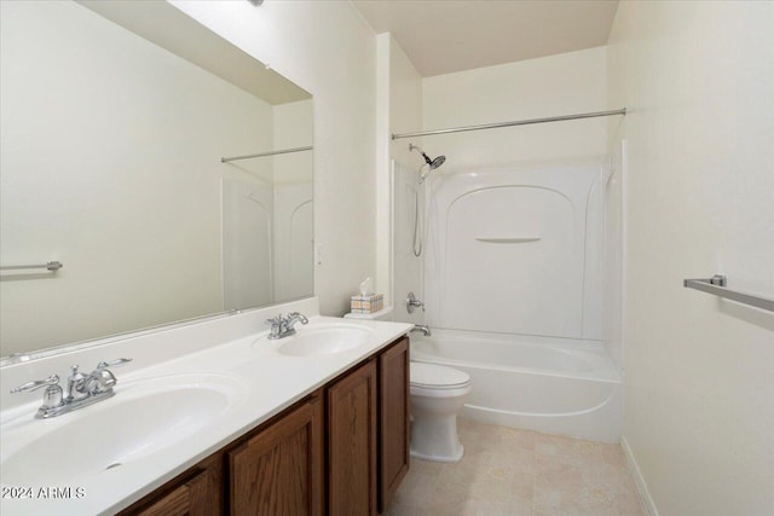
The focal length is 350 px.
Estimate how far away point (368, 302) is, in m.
2.121
